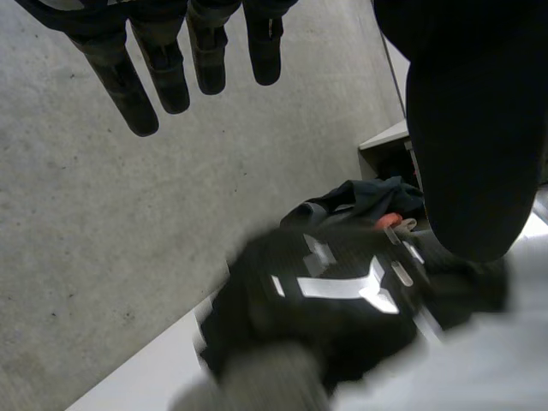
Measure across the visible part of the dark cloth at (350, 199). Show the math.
True span ≈ 6.4 cm
Edges: (349, 180), (352, 217)
Span in the image = √((352 − 349)² + (217 − 180)²) = 37 px
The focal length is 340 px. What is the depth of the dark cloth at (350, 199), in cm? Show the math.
Depth = focal length × true span ÷ span in the image = 340 × 6.4 ÷ 37 = 58.8 cm
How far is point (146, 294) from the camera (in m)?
0.718
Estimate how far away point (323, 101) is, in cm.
152.5
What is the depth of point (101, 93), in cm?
71.3
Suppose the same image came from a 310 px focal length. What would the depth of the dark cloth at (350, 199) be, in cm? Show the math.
Depth = focal length × true span ÷ span in the image = 310 × 6.4 ÷ 37 = 53.6 cm
